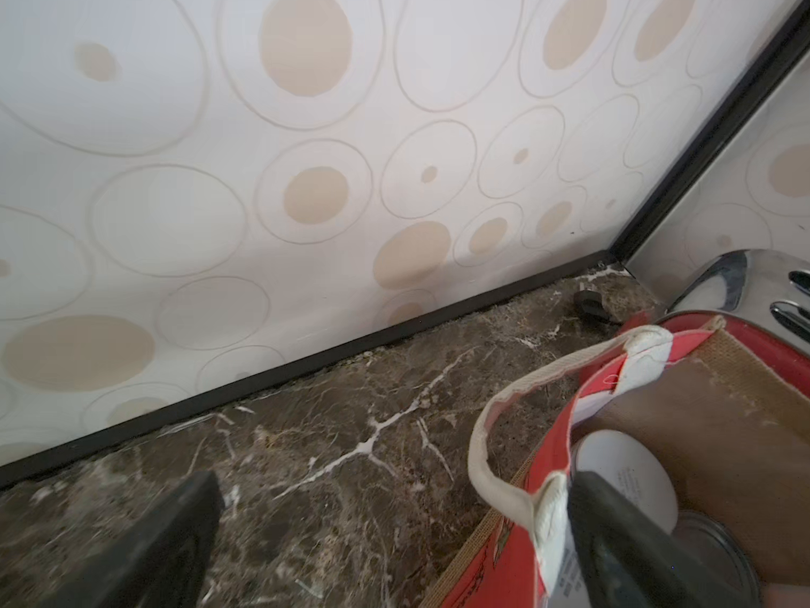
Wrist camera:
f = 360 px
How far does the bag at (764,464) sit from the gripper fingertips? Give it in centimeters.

Around 33.3cm to the bag at (764,464).

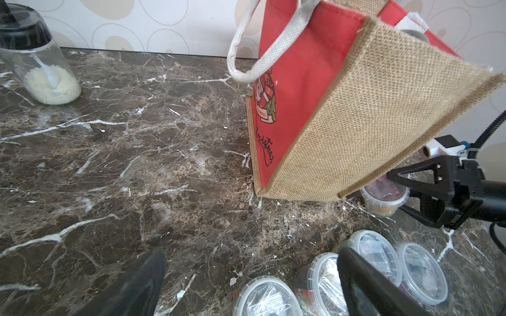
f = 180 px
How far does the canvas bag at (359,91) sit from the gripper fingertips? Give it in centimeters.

Around 16.0cm to the canvas bag at (359,91).

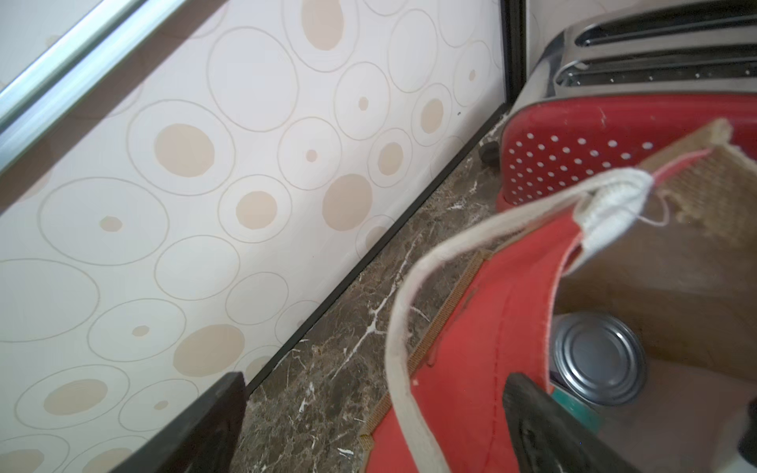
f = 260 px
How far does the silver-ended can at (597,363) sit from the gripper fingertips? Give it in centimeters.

Around 25.9cm to the silver-ended can at (597,363).

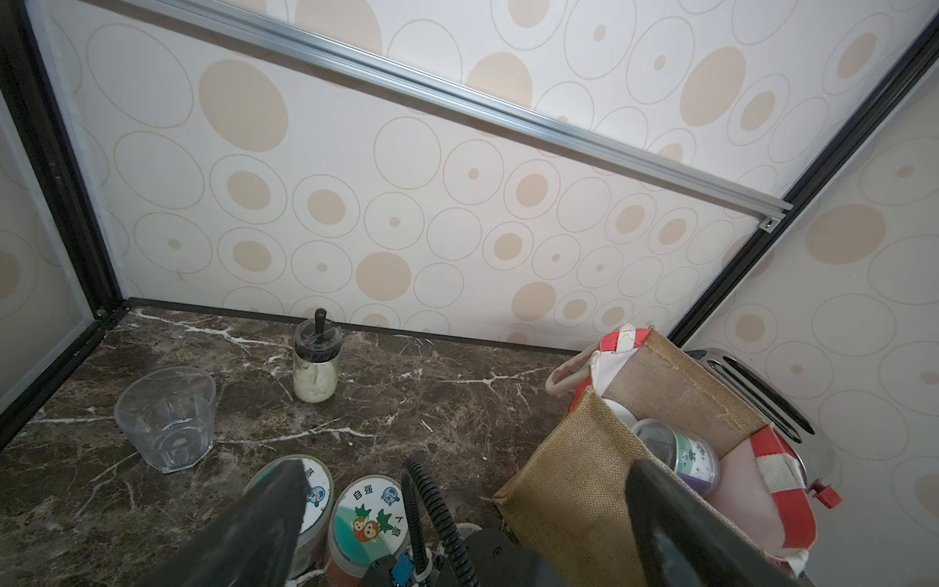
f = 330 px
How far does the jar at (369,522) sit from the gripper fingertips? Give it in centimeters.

Around 30.8cm to the jar at (369,522).

